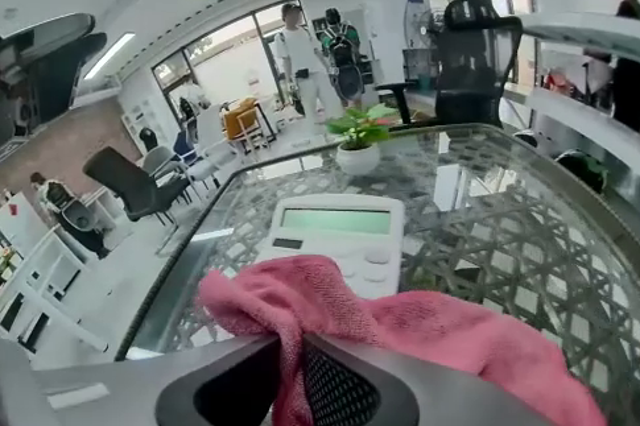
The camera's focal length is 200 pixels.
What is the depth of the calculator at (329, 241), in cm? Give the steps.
Real size ~ 11.9 cm
Endpoints: (268, 235), (402, 250)
Size in pixels = sqrt((402 - 268)**2 + (250 - 235)**2) = 135 px
Depth = focal length * real size / size in pixels = 200 * 11.9 / 135 = 17.6 cm
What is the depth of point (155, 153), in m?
1.519
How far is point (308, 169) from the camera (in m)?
0.376
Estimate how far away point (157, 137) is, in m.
3.824
